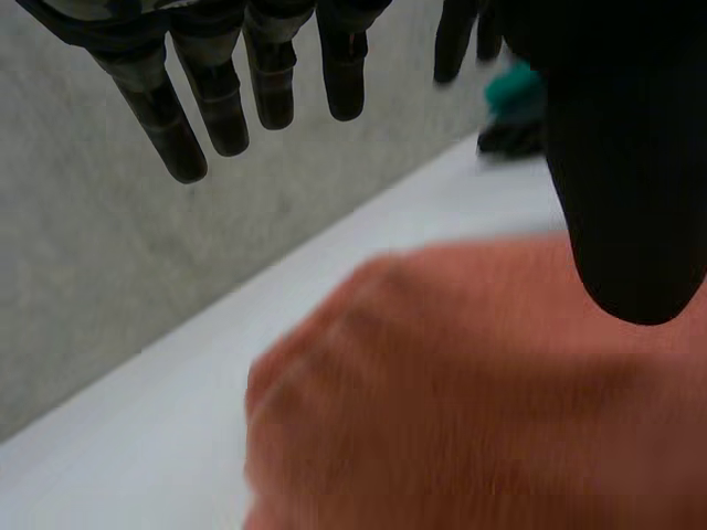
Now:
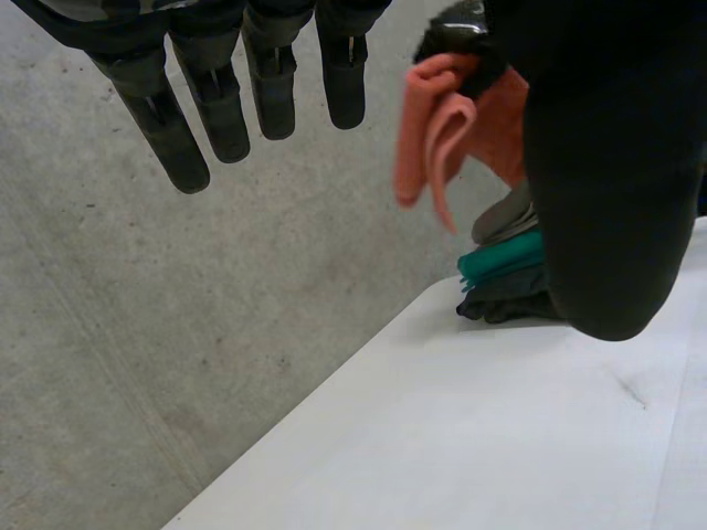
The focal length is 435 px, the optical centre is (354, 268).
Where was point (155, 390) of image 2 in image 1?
[138, 215]
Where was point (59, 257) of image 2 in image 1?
[20, 59]
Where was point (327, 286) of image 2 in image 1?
[338, 125]
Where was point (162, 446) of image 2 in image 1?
[149, 271]
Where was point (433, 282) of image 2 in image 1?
[471, 135]
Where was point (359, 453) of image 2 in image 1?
[328, 283]
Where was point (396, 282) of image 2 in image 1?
[424, 129]
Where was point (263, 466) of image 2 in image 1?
[245, 298]
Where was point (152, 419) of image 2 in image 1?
[137, 243]
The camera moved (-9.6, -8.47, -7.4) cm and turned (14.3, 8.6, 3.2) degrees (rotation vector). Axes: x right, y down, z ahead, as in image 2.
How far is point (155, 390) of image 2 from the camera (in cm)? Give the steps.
In image 1: (138, 215)
Lens distortion: small
Without the rotation = (138, 215) rotated by (-14.3, -8.6, -3.2) degrees = (48, 340)
Parallax in x = 48 - 155 = -107 px
Pixels from centre = 48 - 354 = -306 px
Depth = (focal length * move right - pixels from centre * move ahead) / parallax = (435 * (-9.6) - (-306) * (-7.4)) / (-107) = (-4176 - 2264.4) / (-107) = -6440.4 / (-107) = 60.2 cm
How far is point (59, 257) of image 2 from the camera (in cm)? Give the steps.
In image 1: (20, 59)
Lens distortion: small
Without the rotation = (20, 59) rotated by (-14.3, -8.6, -3.2) degrees = (-72, 183)
Parallax in x = -72 - 59 = -131 px
Pixels from centre = -72 - 354 = -426 px
Depth = (focal length * move right - pixels from centre * move ahead) / parallax = (435 * (-9.6) - (-426) * (-7.4)) / (-131) = (-4176 - 3152.4) / (-131) = -7328.4 / (-131) = 55.9 cm
